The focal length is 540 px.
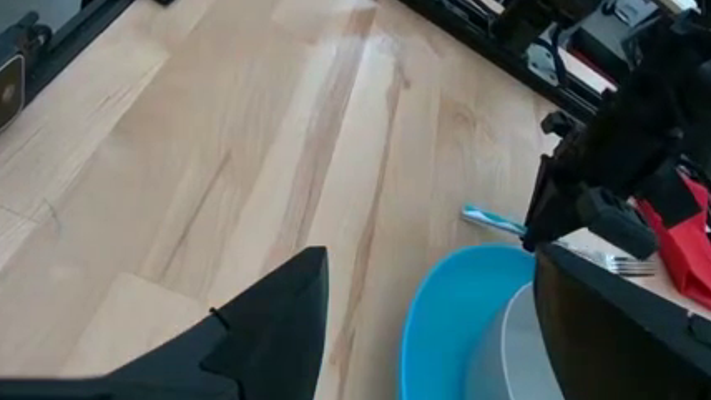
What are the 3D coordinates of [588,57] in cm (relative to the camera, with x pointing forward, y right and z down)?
(258.2, 116.2, -71.1)

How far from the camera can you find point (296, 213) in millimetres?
367

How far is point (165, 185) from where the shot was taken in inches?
12.85

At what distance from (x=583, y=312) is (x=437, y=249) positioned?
0.337m

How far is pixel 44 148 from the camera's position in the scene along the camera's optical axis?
30.0 centimetres

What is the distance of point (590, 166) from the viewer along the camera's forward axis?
0.378 metres

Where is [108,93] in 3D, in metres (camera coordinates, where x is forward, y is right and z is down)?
(0.342, -0.156, -0.067)

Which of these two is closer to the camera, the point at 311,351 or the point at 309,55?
the point at 311,351

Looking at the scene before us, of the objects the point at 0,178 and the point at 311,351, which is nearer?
the point at 311,351

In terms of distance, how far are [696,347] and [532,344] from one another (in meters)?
0.355

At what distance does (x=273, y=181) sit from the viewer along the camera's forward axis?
371 mm

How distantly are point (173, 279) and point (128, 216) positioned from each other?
0.045 metres

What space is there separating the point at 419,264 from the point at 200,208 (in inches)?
6.43

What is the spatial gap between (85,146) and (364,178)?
0.196 meters

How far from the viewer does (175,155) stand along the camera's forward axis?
0.343m

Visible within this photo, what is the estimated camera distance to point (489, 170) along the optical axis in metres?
0.519

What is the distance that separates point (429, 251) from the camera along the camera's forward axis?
0.412 m

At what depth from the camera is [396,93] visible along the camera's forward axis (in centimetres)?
51.0

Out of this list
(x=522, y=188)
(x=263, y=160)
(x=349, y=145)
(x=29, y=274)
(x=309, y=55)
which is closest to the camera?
(x=29, y=274)

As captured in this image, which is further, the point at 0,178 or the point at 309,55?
the point at 309,55

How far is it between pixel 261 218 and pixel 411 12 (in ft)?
1.246

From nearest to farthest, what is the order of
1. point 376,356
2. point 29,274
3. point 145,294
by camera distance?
point 29,274, point 145,294, point 376,356

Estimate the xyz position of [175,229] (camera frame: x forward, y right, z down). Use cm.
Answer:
(31.4, -10.4, 1.7)
